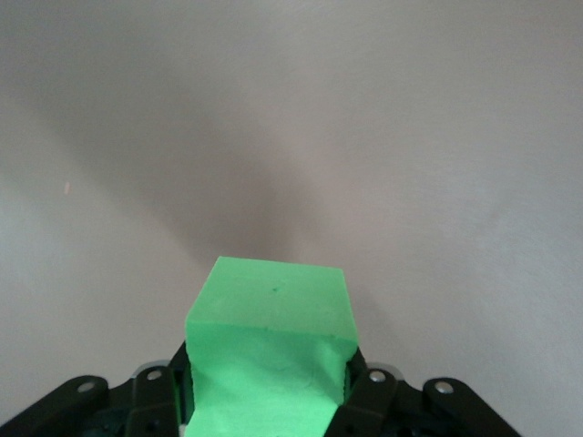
What's the straight distance from the spot at (434, 124) over to the green cube at (270, 337), in meters?
The estimated distance from the green cube at (270, 337) to the spot at (434, 124) is 0.171 metres.
depth from camera for the spot at (419, 102)
In meters, please.
The distance between the lens and the spot at (419, 102) is 0.218 metres.
Between the spot at (232, 67) and the spot at (202, 81), how far is it, in meters?
The spot at (202, 81) and the spot at (232, 67) sit about 0.023 metres from each other.
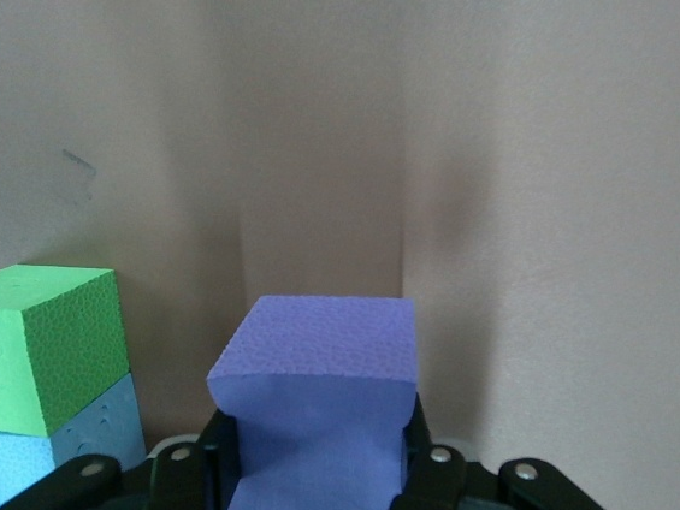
What's the straight distance from the spot at (514, 125) over to the purple cube at (318, 425), in meters?
The estimated distance from the purple cube at (318, 425) to the spot at (514, 125) is 0.141 metres.
depth from camera for the purple cube at (318, 425)
In meters, please.
The distance between the lens and the purple cube at (318, 425) is 0.132 metres.
Between the spot at (197, 239) and the green cube at (42, 347), how far is it, in meters?
The green cube at (42, 347) and the spot at (197, 239) sit about 0.081 metres from each other.
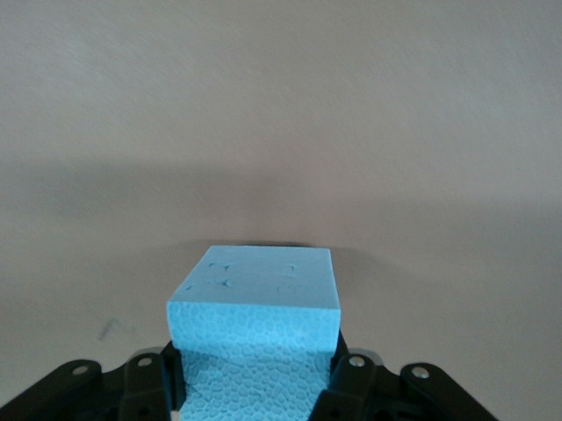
What's the straight distance from the light blue cube at (255, 310) over to the spot at (145, 335), in meters?
The estimated distance from the spot at (145, 335) to the light blue cube at (255, 310) is 0.126 metres.
depth from camera for the light blue cube at (255, 310)
In meters, please.
The distance between the lens and the light blue cube at (255, 310) is 0.119 metres.
Between the spot at (262, 87) and the spot at (223, 346), how far is it, in meters?
The spot at (223, 346) and the spot at (262, 87) sit about 0.124 metres from each other.
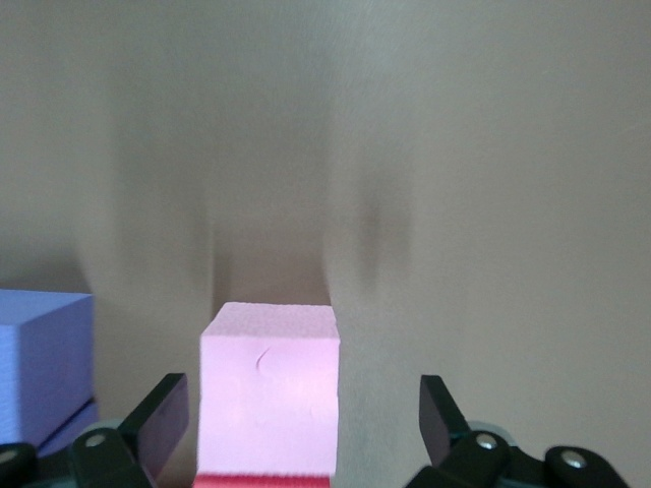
What's the straight distance from the spot at (185, 221) over to the pink cube at (270, 391), in meters?
The estimated distance from the pink cube at (270, 391) to the spot at (185, 221) is 0.108 metres.
depth from camera for the spot at (154, 253)
In meters, please.
The distance between the lens and the spot at (154, 253) is 0.215 metres.
Between the spot at (545, 198) and the spot at (608, 431), how far is it, in meters?
The spot at (608, 431) and the spot at (545, 198) sit about 0.151 metres from each other.
